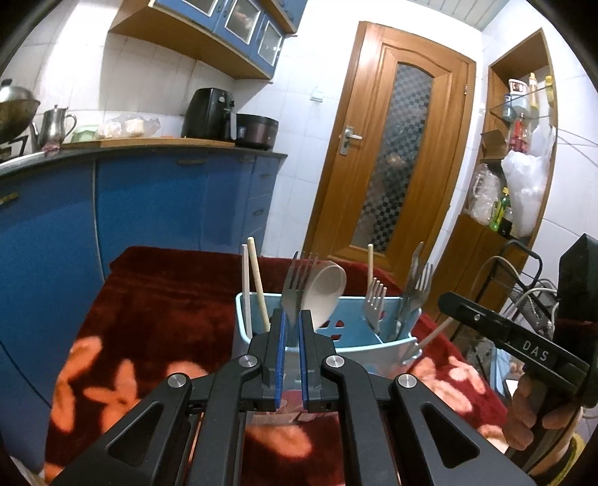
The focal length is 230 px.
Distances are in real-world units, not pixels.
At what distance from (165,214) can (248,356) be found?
0.707m

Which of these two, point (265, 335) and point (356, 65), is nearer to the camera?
point (265, 335)

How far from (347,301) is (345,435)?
161 mm

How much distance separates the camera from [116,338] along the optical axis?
0.654 feet

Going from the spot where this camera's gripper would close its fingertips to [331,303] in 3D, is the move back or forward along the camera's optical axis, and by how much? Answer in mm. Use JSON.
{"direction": "forward", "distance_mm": 51}

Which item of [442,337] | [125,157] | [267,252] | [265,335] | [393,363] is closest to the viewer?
[265,335]

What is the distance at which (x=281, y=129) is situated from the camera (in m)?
1.366

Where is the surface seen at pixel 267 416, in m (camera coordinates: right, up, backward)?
(-0.023, -0.139, -0.164)

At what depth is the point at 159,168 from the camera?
1.792 feet

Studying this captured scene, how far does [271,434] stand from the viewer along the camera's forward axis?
16.4 centimetres

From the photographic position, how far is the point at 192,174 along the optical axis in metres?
0.700

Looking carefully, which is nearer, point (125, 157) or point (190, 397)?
point (190, 397)

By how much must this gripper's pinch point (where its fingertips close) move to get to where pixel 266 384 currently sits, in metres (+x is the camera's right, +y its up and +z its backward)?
(-0.010, -0.011, 0.059)

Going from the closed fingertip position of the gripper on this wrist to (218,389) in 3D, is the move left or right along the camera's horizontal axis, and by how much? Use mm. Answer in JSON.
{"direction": "left", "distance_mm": 24}

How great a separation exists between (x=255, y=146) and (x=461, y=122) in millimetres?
1332

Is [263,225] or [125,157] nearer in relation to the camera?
[125,157]

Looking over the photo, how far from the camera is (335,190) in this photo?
135.0 cm

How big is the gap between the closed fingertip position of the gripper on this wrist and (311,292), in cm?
4.9

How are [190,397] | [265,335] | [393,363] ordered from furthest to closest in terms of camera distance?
1. [393,363]
2. [265,335]
3. [190,397]

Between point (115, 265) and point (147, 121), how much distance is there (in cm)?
64.8

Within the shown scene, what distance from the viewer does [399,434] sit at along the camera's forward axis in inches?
1.96

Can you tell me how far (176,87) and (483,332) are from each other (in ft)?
4.762

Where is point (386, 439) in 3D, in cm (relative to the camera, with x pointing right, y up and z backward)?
(2.4, -4.9, -4.3)

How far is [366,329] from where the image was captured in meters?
0.213

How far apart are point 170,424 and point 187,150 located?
2.491 feet

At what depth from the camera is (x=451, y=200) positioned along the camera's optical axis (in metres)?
1.207

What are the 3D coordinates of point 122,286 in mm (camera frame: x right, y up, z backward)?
(-261, -46, -277)
